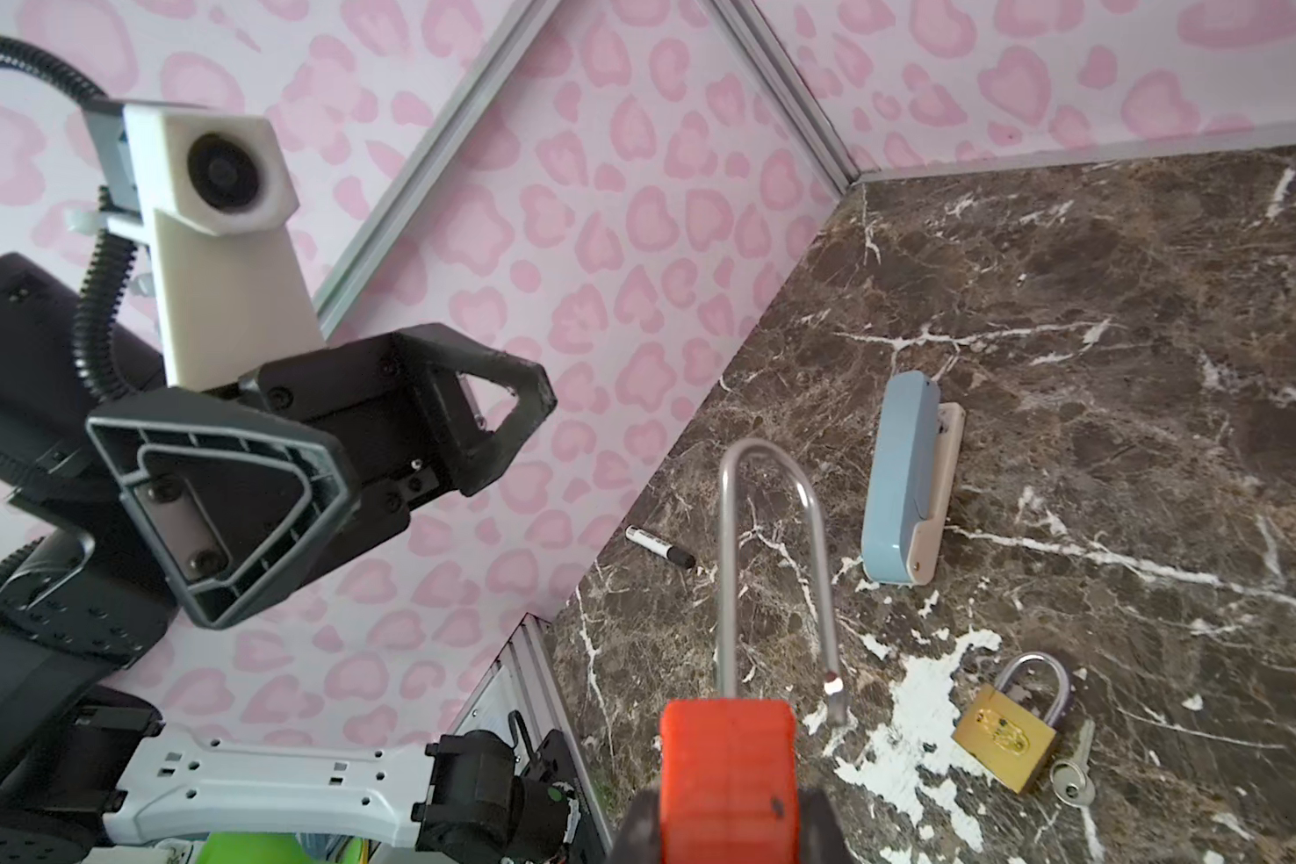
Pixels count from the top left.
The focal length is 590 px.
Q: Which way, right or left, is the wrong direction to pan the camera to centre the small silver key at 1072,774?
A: Left
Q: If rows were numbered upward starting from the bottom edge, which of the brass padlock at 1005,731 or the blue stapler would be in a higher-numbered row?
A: The blue stapler
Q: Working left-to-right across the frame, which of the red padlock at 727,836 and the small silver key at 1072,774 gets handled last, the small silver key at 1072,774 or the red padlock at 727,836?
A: The small silver key
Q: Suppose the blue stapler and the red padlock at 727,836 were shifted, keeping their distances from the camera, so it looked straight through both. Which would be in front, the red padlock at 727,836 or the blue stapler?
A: The red padlock
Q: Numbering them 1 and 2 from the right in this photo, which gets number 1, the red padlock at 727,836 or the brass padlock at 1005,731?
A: The brass padlock
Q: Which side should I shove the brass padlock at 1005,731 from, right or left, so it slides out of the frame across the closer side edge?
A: Left
